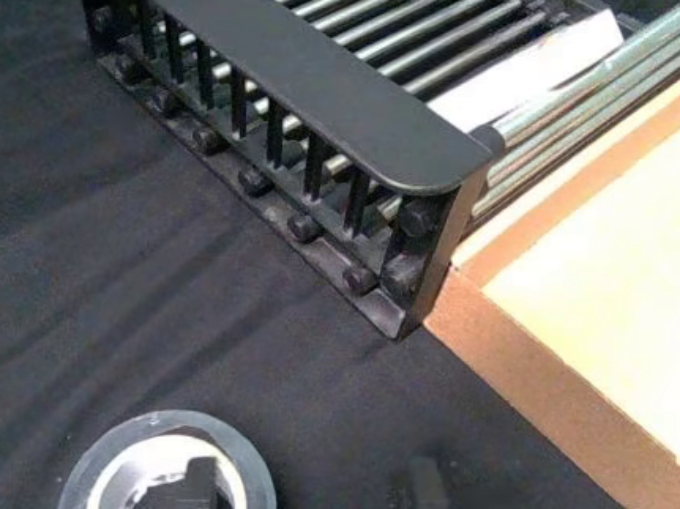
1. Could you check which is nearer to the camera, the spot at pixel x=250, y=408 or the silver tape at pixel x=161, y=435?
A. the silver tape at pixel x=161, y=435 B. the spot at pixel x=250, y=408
A
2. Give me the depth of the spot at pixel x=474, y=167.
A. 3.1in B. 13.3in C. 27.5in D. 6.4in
D
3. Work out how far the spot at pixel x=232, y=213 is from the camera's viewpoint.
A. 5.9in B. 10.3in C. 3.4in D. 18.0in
B
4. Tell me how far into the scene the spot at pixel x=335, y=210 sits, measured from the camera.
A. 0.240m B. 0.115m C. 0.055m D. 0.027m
A
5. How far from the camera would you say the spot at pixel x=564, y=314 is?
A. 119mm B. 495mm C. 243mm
C
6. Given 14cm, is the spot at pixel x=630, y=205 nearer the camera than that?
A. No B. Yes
A
